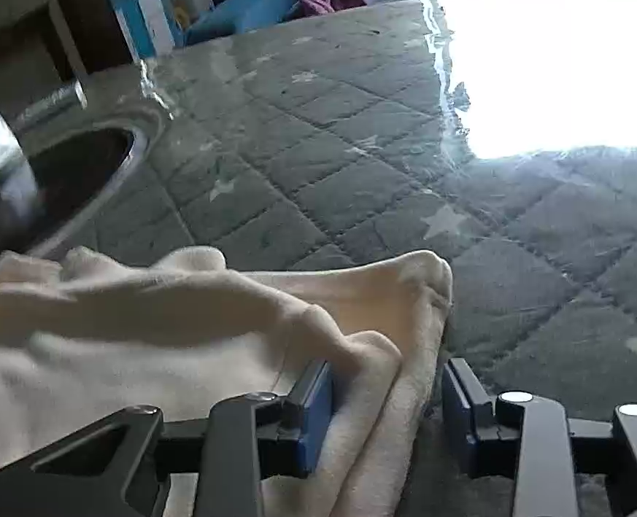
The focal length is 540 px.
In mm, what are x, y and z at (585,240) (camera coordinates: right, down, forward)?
(113, -7, 210)

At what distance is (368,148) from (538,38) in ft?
0.68

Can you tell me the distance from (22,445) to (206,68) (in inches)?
19.65

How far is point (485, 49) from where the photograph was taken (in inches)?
15.89

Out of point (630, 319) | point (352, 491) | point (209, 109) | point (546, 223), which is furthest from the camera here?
point (209, 109)

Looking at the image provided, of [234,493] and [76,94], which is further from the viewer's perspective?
[76,94]

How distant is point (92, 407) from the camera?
187 mm

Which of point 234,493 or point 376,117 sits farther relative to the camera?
point 376,117

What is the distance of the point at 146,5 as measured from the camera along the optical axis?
10.654 feet

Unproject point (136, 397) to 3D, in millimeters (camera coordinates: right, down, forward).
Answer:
(-66, 49, 182)

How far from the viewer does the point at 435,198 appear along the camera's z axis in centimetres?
26.4

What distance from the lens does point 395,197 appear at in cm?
27.5

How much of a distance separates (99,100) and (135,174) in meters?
0.30

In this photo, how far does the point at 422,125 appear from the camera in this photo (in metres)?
0.33

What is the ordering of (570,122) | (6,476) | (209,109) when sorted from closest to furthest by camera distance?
(6,476) → (570,122) → (209,109)

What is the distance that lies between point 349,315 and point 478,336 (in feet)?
0.16

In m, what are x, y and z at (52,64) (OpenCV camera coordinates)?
(-1.441, -1.000, 2.495)

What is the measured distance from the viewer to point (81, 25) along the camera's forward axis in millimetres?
2434

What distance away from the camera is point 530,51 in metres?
0.38

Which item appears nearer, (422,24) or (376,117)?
(376,117)

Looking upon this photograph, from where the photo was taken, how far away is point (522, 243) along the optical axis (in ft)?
0.73

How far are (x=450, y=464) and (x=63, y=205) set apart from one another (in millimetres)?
381

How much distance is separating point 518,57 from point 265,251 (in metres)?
0.26
